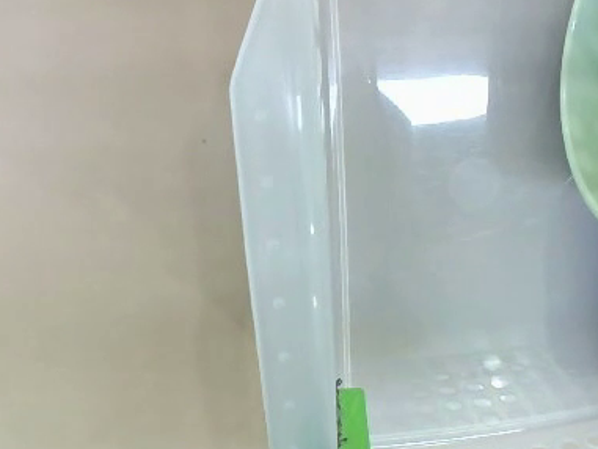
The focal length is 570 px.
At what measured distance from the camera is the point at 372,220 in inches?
6.99

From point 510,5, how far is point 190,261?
0.419 ft

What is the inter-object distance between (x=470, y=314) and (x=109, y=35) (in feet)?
0.489

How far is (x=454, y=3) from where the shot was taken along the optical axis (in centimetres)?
15.2

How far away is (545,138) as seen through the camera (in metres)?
0.164

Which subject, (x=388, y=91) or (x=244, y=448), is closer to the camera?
(x=388, y=91)

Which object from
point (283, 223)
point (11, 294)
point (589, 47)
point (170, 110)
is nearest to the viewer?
point (283, 223)

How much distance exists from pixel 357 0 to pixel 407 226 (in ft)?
0.235

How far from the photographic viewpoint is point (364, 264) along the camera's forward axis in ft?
0.599

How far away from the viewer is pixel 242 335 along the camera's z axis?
19.1 centimetres

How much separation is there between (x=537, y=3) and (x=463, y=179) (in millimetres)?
59

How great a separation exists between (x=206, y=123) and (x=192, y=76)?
1.5 cm

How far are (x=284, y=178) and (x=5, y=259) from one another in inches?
5.69

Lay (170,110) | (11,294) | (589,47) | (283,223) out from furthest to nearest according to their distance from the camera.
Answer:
(11,294) → (170,110) → (589,47) → (283,223)

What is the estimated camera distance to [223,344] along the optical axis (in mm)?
193

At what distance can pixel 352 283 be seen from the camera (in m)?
0.184

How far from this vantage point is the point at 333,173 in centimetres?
16.8

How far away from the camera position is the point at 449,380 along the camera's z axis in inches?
7.77

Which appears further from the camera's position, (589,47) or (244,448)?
(244,448)

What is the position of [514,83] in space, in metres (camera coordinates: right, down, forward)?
(0.064, -0.043, 0.159)

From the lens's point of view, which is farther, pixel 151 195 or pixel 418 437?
pixel 418 437

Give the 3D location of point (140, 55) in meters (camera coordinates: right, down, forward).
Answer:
(-0.047, -0.051, 0.161)

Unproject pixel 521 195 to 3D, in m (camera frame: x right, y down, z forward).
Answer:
(0.072, -0.010, 0.176)
